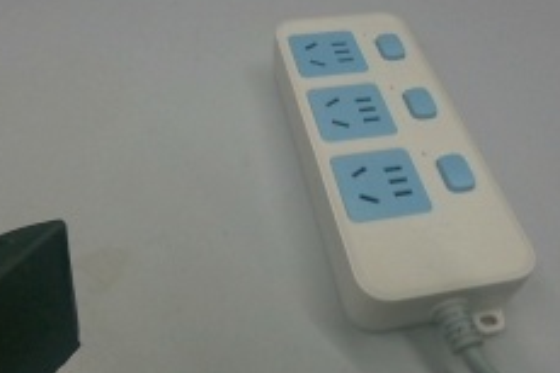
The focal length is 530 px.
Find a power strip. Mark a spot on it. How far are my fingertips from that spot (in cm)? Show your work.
Where the fingertips would meet: pixel (324, 236), depth: about 11.2 cm
Power strip: pixel (401, 170), depth: about 21.6 cm
Forward = object depth - fingertip depth = 21.6 - 11.2 = 10.4 cm
Right of the fingertips: about 4.0 cm
Down from the fingertips: about -2.1 cm
Distance = sqrt(forward^2 + right^2 + down^2) = sqrt(10.4^2 + 4.0^2 + (-2.1)^2) = 11.3 cm
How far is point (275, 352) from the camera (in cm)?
19.9
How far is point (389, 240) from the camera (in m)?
0.20
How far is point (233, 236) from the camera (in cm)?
22.9
